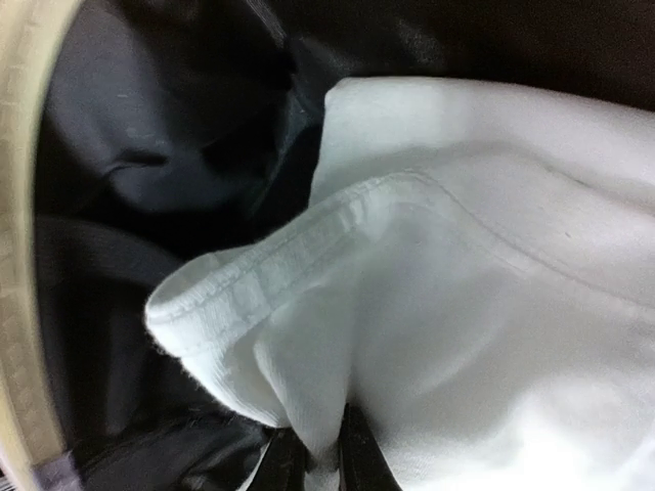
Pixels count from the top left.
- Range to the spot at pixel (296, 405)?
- Roughly 8 centimetres.
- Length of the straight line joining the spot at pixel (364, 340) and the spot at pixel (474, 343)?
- Roughly 3 centimetres.
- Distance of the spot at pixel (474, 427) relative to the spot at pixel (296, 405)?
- Roughly 6 centimetres.
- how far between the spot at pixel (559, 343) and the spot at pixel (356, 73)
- Roughly 10 centimetres.
